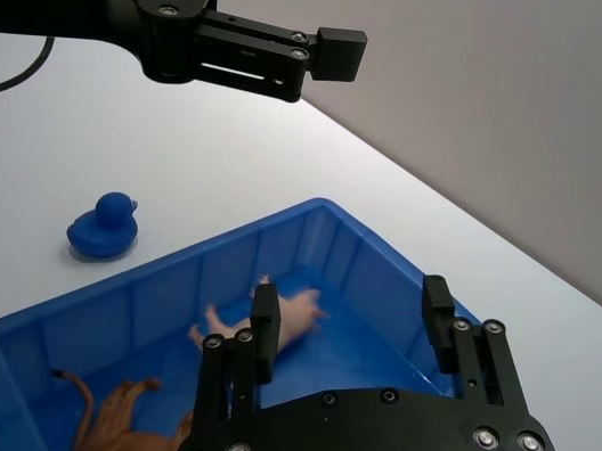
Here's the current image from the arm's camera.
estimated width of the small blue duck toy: 6 cm
